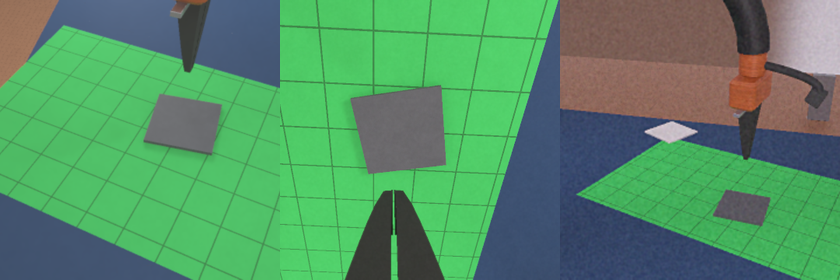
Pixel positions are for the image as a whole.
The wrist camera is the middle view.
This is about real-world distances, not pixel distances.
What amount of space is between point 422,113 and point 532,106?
0.396ft

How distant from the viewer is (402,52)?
223 mm

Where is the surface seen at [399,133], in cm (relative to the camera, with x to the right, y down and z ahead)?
(-2.4, -0.7, 25.5)

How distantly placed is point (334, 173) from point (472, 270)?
0.908 ft

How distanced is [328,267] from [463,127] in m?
0.310

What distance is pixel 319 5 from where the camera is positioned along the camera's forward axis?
0.198 m

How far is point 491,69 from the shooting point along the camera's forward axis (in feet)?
0.782

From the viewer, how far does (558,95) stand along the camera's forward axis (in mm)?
257

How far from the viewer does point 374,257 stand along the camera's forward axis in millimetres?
107

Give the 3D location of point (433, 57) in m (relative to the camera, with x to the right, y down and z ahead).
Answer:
(0.012, -0.083, 0.228)

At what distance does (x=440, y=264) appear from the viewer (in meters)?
0.366

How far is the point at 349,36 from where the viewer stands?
21.2 centimetres

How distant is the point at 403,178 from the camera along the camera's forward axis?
0.289m
